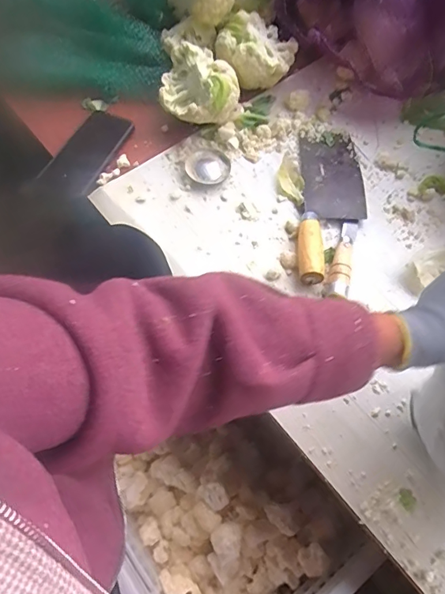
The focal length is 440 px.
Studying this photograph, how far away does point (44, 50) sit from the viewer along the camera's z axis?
2.420ft

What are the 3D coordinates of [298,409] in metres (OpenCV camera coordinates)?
(0.085, 0.125, 0.490)

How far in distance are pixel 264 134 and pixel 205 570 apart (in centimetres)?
62.4

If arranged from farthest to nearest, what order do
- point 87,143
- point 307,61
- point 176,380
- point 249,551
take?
point 307,61
point 87,143
point 249,551
point 176,380

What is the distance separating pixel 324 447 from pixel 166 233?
0.33 m

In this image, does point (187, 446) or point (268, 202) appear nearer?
point (268, 202)

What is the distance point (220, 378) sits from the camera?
0.30 meters

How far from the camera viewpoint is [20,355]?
20.8 cm

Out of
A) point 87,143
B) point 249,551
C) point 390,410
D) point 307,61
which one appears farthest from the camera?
point 307,61

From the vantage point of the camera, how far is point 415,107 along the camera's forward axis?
673 millimetres

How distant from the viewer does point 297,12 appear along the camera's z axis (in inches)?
27.18

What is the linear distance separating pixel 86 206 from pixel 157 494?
1.450 feet

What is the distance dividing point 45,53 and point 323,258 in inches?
23.17

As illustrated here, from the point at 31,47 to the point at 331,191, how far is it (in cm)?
56.7

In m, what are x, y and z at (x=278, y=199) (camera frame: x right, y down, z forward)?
(0.078, -0.136, 0.614)

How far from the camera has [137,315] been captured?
0.28 m

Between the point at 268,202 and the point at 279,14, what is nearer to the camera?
the point at 268,202

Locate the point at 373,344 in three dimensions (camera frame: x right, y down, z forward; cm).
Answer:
(11.2, 3.5, 32.6)

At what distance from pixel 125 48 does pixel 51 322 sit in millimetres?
621

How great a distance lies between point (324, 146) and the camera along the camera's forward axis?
2.108 feet

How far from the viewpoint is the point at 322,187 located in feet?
2.00

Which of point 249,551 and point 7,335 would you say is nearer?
point 7,335

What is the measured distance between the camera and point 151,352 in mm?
277
